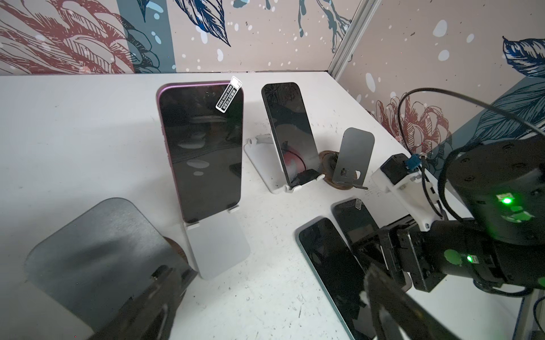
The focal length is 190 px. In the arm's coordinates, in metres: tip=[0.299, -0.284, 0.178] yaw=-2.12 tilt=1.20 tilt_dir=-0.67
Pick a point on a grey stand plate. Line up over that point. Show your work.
Grey stand plate: pixel (93, 265)
Where the gripper would land: (227, 314)
Offset right in the image ≈ -0.112 m
Offset up in the image ≈ 0.020 m
Image right, in the arm's axes = (cos(yaw), sin(yaw)) = (cos(-2.12), sin(-2.12)) = (-0.522, -0.853)
Image up, in the arm's axes = (-sin(yaw), cos(yaw)) = (0.853, -0.522)
Move = offset right × image right + offset up × image up = -0.112 × (-0.522, -0.853) + 0.020 × (0.853, -0.522) = (0.076, 0.085) m
Target = tip + move = (0.299, -0.284) + (0.076, 0.085) = (0.375, -0.199) m
Length of the move = √(0.076² + 0.085²) = 0.114 m
Already lined up (within 0.02 m)? 0.114 ≥ 0.02, so no
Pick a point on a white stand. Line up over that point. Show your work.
White stand: pixel (220, 246)
Where the gripper would land: (227, 314)
Offset right in the image ≈ -0.020 m
Offset up in the image ≈ 0.067 m
Image right, in the arm's axes = (cos(yaw), sin(yaw)) = (cos(-2.12), sin(-2.12)) = (-0.522, -0.853)
Image up, in the arm's axes = (-sin(yaw), cos(yaw)) = (0.853, -0.522)
Move = offset right × image right + offset up × image up = -0.020 × (-0.522, -0.853) + 0.067 × (0.853, -0.522) = (0.068, -0.018) m
Target = tip + move = (0.299, -0.284) + (0.068, -0.018) = (0.367, -0.302) m
Length of the move = √(0.068² + (-0.018)²) = 0.070 m
Already lined up (within 0.02 m)? 0.070 ≥ 0.02, so no
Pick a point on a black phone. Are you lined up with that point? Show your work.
Black phone: pixel (282, 98)
Where the gripper would land: (227, 314)
Offset right in the image ≈ 0.035 m
Offset up in the image ≈ 0.235 m
Image right, in the arm's axes = (cos(yaw), sin(yaw)) = (cos(-2.12), sin(-2.12)) = (-0.522, -0.853)
Image up, in the arm's axes = (-sin(yaw), cos(yaw)) = (0.853, -0.522)
Move = offset right × image right + offset up × image up = 0.035 × (-0.522, -0.853) + 0.235 × (0.853, -0.522) = (0.182, -0.153) m
Target = tip + move = (0.299, -0.284) + (0.182, -0.153) = (0.481, -0.437) m
Length of the move = √(0.182² + (-0.153)²) = 0.238 m
Lined up (within 0.02 m)? 0.238 ≥ 0.02, so no
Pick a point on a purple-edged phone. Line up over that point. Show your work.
Purple-edged phone: pixel (201, 131)
Where the gripper would land: (227, 314)
Offset right in the image ≈ -0.056 m
Offset up in the image ≈ 0.110 m
Image right, in the arm's axes = (cos(yaw), sin(yaw)) = (cos(-2.12), sin(-2.12)) = (-0.522, -0.853)
Image up, in the arm's axes = (-sin(yaw), cos(yaw)) = (0.853, -0.522)
Move = offset right × image right + offset up × image up = -0.056 × (-0.522, -0.853) + 0.110 × (0.853, -0.522) = (0.123, -0.010) m
Target = tip + move = (0.299, -0.284) + (0.123, -0.010) = (0.422, -0.294) m
Length of the move = √(0.123² + (-0.010)²) = 0.123 m
Already lined up (within 0.02 m)? 0.123 ≥ 0.02, so no
